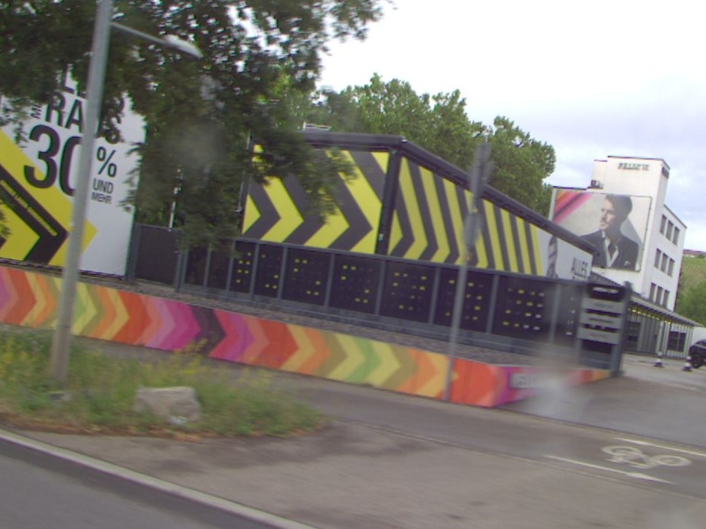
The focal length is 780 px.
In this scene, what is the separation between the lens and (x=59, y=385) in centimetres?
1040

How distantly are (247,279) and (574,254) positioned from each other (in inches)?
983

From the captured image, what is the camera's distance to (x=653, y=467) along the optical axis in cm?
870

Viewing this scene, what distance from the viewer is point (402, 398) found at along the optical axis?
41.5ft

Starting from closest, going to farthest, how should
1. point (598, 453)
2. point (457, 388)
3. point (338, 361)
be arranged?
point (598, 453)
point (457, 388)
point (338, 361)

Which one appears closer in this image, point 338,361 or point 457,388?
point 457,388

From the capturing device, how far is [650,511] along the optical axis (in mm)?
6643

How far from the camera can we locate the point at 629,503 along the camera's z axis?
22.6 feet

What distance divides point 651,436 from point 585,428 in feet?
3.18

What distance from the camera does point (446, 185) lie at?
29111 millimetres

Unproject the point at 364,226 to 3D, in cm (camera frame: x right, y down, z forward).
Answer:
(41, -120, 2640)

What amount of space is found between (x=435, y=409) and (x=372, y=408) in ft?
3.55

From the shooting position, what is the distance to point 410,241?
27.3 metres

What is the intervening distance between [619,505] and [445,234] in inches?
905

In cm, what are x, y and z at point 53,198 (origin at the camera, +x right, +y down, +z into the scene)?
(-860, -178, 2381)

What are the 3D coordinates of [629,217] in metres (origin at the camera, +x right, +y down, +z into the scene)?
(26.25, -4.36, 72.64)

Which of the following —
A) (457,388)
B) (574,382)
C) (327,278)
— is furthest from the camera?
(327,278)

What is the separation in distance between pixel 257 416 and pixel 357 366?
5.05m

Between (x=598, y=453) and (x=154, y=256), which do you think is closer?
(x=598, y=453)

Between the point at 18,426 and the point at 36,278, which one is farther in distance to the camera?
the point at 36,278

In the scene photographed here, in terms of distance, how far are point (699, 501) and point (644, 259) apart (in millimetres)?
68811

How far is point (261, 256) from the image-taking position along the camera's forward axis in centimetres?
2357

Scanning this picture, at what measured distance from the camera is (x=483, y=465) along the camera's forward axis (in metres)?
7.93
